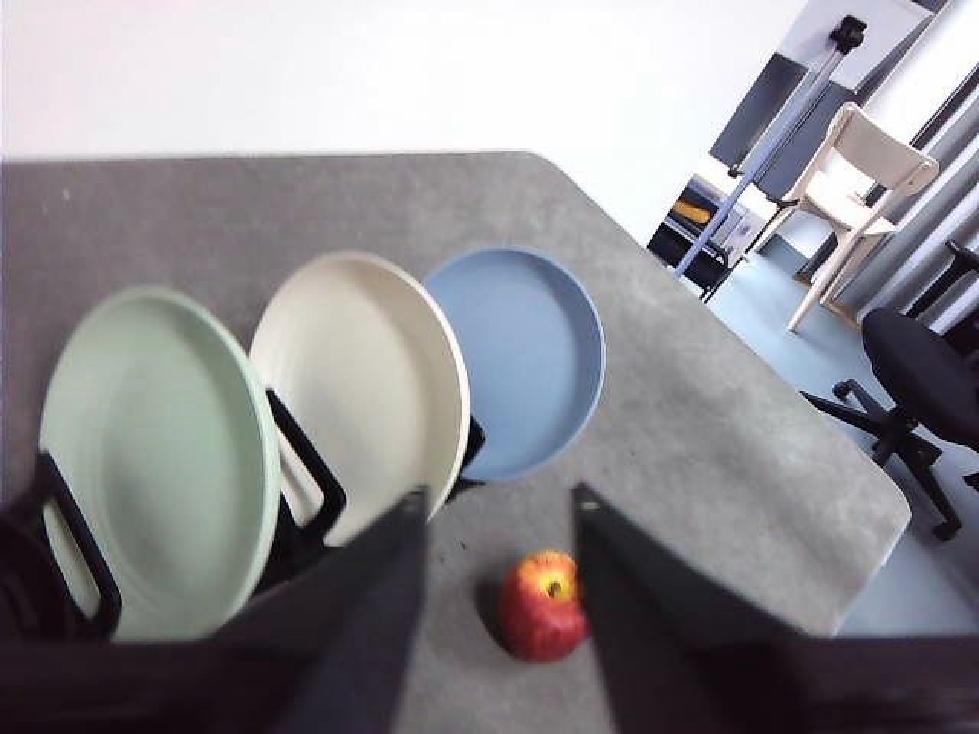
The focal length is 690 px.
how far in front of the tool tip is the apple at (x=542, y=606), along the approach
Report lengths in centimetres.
~28.4 cm
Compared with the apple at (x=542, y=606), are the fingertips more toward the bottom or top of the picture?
top
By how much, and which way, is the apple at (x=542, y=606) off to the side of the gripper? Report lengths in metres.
0.029 m right
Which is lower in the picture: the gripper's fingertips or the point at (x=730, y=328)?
the gripper's fingertips
